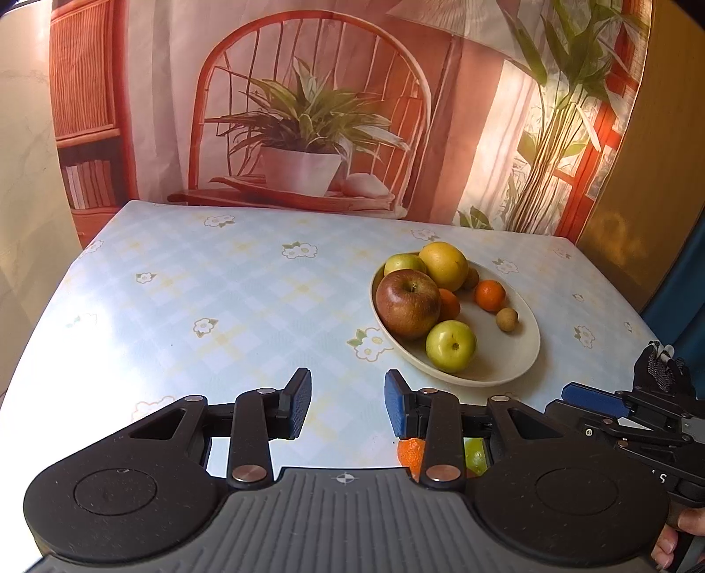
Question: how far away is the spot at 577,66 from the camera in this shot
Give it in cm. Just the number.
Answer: 38

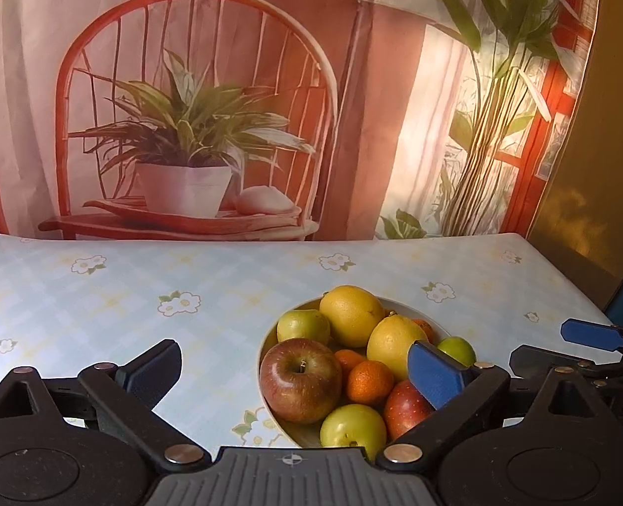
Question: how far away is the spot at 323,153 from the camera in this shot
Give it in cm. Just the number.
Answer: 50

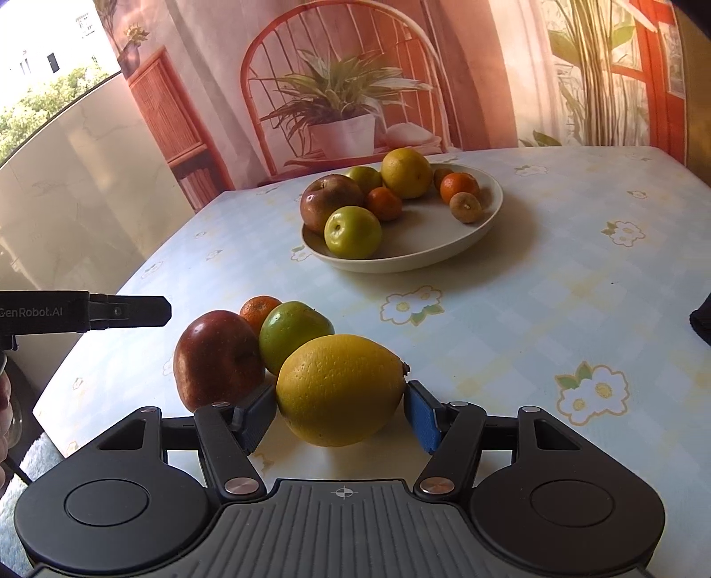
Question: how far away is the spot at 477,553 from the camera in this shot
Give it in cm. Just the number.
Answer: 4

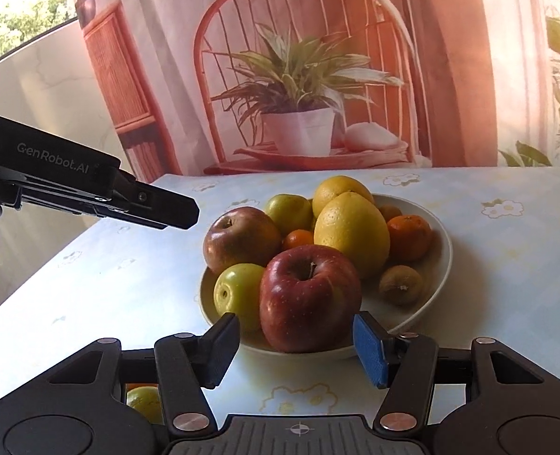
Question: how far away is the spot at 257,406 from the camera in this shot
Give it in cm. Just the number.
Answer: 20

